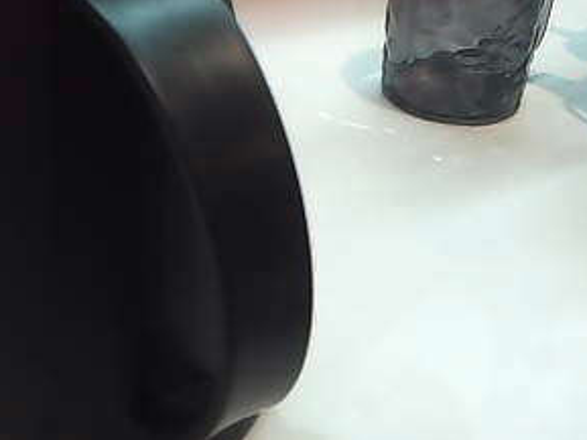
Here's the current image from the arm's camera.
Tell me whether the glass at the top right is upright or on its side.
The glass is standing upright.
How far does the camera sit from the spot at pixel (x=94, y=120)?
20.4 centimeters.
Give the depth of the spot at pixel (x=423, y=78) relative to the camera.
44.5 centimeters.
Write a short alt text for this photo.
Smoky glass and black curved object on white surface
depth of the pale worktop near (x=577, y=374)
31.7 centimeters.
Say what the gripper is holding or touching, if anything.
Can't tell; no clear grip in view
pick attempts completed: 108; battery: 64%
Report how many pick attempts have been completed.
108 pick attempts have been completed.
